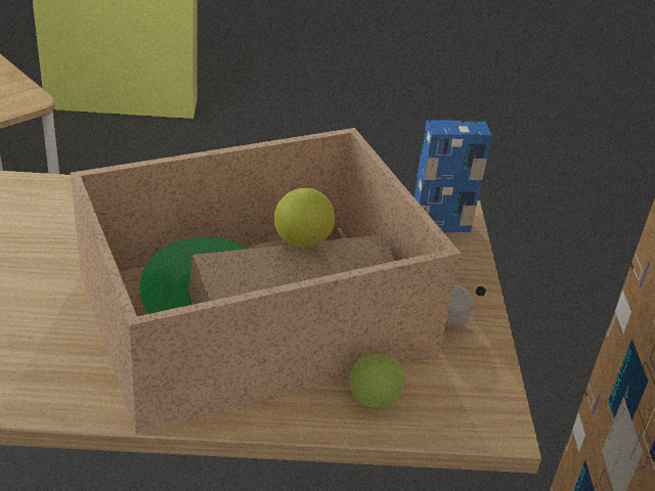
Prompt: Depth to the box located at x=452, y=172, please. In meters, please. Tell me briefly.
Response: Roughly 1.38 m from the viewpoint.

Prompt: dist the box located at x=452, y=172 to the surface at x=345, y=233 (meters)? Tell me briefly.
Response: I get 0.18 m.

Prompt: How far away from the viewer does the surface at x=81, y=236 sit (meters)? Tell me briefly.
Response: Depth: 1.21 m.

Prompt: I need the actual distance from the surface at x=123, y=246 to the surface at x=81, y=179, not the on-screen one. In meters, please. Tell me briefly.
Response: About 0.13 m.

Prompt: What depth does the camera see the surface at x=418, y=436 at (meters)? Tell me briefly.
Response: Roughly 1.12 m from the viewpoint.

